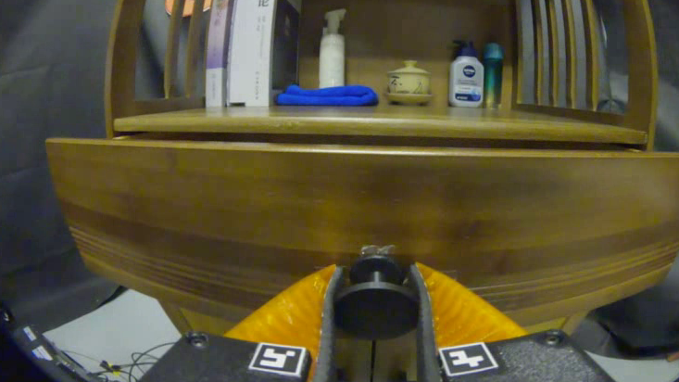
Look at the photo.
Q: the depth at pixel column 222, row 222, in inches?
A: 5.8
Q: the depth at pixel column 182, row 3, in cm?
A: 27.1
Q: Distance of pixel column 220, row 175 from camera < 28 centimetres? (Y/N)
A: Y
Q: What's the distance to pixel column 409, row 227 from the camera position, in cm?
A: 13.7
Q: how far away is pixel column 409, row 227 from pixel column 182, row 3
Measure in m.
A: 0.403
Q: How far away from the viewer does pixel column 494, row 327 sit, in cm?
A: 8.0
